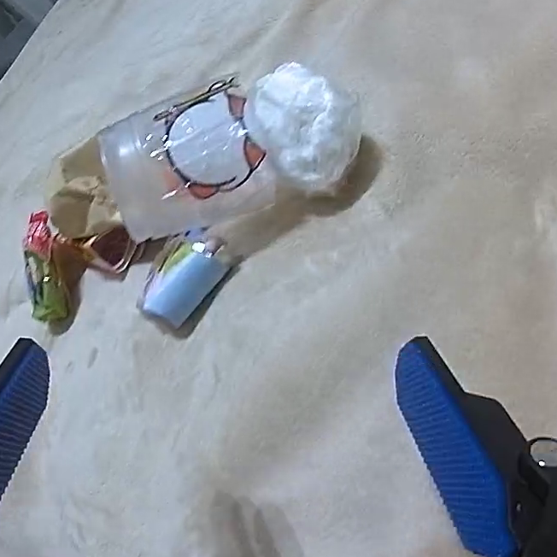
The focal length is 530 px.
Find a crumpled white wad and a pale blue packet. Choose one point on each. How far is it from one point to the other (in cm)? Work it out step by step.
Crumpled white wad: at (307, 126), depth ≈ 22.6 cm
Pale blue packet: at (183, 289), depth ≈ 24.4 cm
Gap in the image plane ≈ 9.2 cm
Depth gap = 24.4 − 22.6 = 1.8 cm
Distance = √(gap in the image plane² + depth gap²) = √(9.2² + 1.8²) = 9.4 cm
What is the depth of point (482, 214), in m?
0.190
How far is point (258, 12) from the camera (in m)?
0.401
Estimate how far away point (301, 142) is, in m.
0.228
